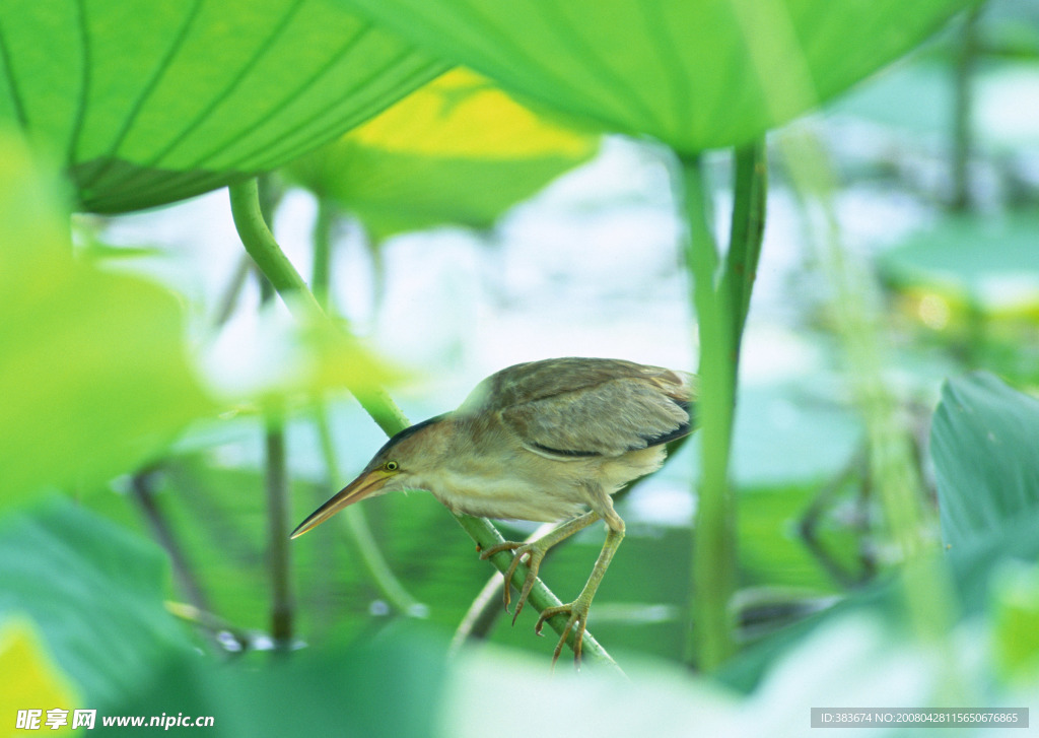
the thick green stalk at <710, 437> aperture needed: 19 mm
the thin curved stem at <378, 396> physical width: 17 mm
